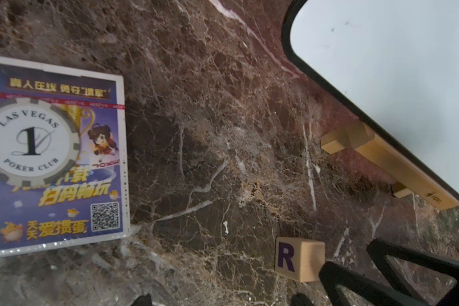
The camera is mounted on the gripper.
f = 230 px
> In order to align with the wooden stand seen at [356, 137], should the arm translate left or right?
Right
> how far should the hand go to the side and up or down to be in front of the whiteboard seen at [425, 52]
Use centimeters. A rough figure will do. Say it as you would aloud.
Fourteen centimetres to the right, nine centimetres up
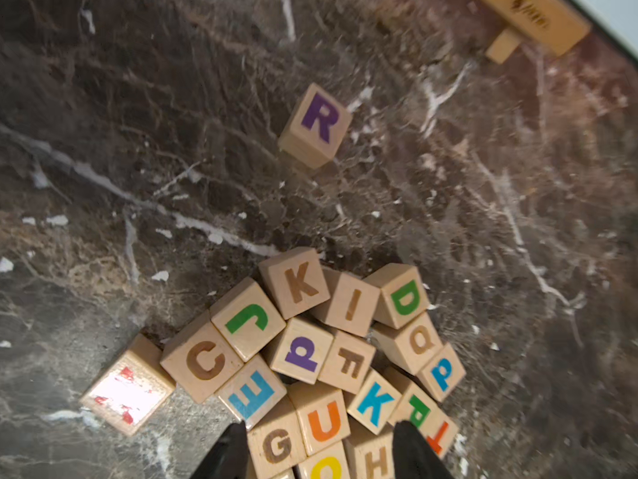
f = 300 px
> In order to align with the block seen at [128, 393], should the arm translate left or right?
Left
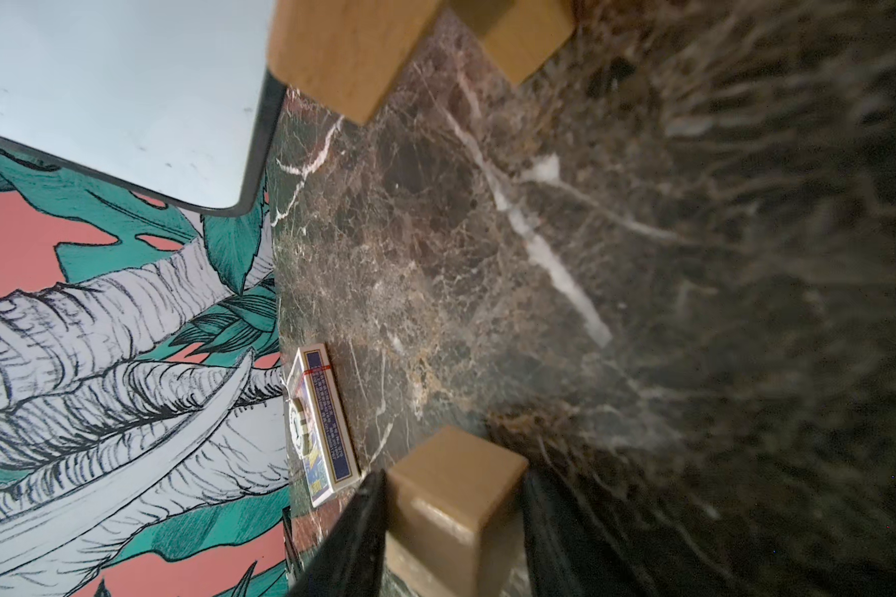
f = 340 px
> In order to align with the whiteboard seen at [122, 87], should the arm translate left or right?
Left
